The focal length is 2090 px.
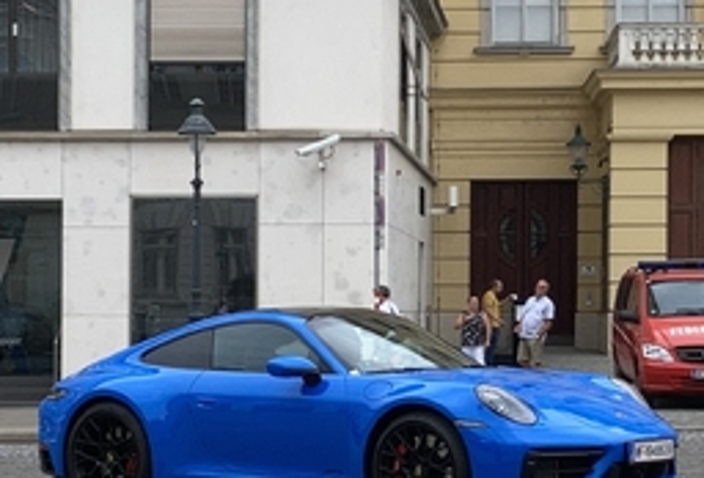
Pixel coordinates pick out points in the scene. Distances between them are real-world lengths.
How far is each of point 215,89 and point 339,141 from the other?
193 centimetres

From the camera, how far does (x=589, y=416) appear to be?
13.3 metres

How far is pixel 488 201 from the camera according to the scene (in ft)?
139

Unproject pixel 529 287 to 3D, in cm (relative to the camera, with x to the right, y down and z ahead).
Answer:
(359, 97, 4238)

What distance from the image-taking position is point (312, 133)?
29.6m

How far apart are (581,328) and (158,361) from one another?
27.3 metres

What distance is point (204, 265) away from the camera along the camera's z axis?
2975 centimetres

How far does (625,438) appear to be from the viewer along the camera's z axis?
13183 millimetres

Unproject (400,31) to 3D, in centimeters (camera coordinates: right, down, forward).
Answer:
(76, -326, 3289)

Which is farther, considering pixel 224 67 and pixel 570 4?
pixel 570 4

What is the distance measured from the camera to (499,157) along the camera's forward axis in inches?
1652

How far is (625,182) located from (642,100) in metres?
1.53

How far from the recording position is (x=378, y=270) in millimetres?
29827

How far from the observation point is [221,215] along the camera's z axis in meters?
29.8

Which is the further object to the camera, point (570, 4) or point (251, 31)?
point (570, 4)

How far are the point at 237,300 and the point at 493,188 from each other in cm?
1345

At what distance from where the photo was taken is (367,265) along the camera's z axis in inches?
1166

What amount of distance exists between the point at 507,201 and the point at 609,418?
29.0 meters

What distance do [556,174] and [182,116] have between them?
532 inches

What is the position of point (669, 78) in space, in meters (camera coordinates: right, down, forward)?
(5.68, -2.88, 37.34)
